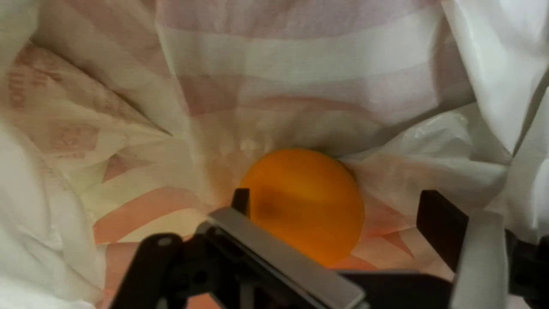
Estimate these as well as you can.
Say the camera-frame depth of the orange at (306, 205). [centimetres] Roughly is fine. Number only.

16

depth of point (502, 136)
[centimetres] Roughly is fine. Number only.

13

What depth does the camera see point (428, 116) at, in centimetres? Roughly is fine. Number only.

16

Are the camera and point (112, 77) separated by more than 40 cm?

No

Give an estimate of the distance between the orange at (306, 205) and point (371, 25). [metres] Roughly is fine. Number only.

0.09

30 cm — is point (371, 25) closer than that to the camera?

Yes

